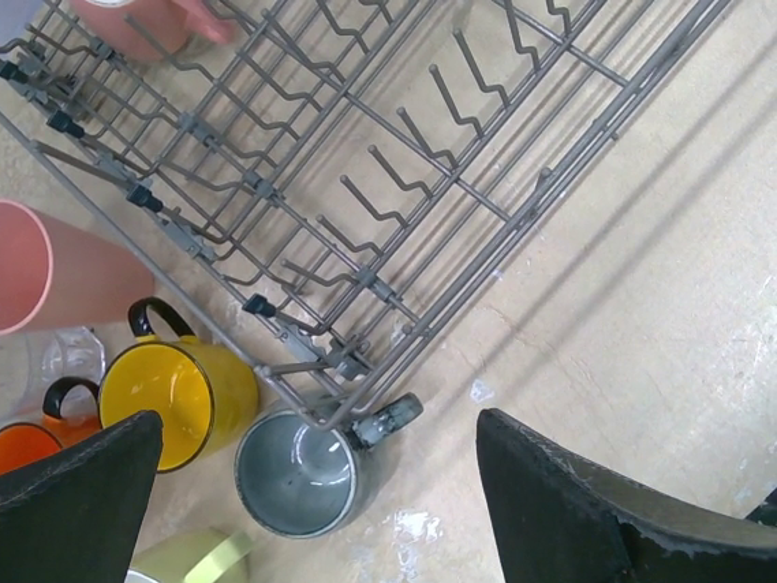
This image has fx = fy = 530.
In OpenGL-style texture coordinates with v = 0 at the bottom of the image, which has the smaller v, the yellow mug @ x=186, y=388 or the pink cup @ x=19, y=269?
Answer:
the yellow mug
A caption banner slides in from one edge of the photo. From which edge, bottom or top, must it come to cover the yellow mug before the pink cup?
Answer:
bottom
If the gripper moved sideways into the pink cup, which side of the gripper, right or left, would trail behind the contact, as the camera sees it?
Answer:
right
If I tell you to grab whichever is farther right in the image, which do you take, the yellow mug or the pink cup?
Answer:
the yellow mug
